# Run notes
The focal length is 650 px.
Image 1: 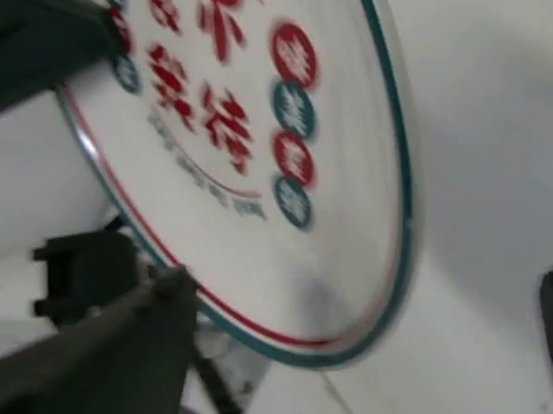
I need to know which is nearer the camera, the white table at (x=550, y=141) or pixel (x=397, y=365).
the white table at (x=550, y=141)
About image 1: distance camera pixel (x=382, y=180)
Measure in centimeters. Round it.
14cm
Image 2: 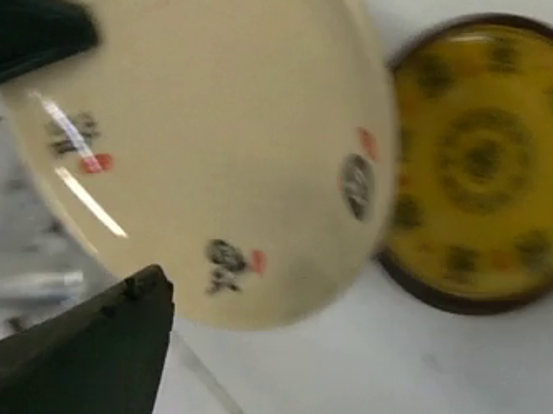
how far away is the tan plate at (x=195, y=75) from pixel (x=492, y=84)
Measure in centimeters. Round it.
17cm
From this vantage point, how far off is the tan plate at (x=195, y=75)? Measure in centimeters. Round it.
20cm
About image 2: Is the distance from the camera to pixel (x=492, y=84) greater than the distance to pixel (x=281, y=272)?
yes
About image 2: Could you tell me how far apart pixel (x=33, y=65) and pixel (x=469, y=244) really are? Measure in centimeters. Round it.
21cm
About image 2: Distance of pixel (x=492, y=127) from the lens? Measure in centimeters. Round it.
31cm
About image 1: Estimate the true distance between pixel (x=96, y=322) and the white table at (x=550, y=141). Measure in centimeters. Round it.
32cm
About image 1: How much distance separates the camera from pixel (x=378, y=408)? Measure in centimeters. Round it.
45cm
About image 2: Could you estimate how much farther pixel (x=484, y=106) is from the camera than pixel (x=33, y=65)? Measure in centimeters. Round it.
9cm
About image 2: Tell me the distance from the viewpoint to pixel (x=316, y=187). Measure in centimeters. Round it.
19cm
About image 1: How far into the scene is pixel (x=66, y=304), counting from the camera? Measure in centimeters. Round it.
51cm
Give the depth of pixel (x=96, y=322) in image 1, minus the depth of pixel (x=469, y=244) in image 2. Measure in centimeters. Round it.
-20cm
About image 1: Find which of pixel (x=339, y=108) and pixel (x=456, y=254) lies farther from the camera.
pixel (x=456, y=254)
